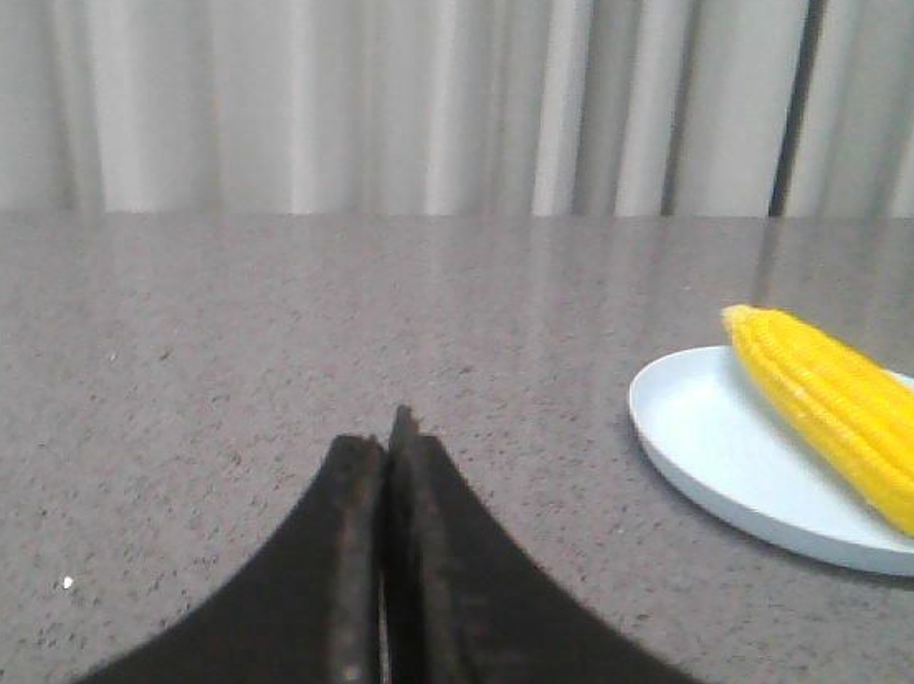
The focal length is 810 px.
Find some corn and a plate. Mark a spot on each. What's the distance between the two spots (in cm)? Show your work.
Corn: pixel (845, 403), depth: about 37.7 cm
Plate: pixel (713, 437), depth: about 41.5 cm
Offset in the image plane: about 5.0 cm
Depth offset = 41.5 - 37.7 = 3.8 cm
Total distance = sqrt(offset in the image plane^2 + depth offset^2) = sqrt(5.0^2 + 3.8^2) = 6.3 cm
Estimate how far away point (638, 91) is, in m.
0.777
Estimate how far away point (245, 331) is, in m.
0.525
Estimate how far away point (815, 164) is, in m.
0.822
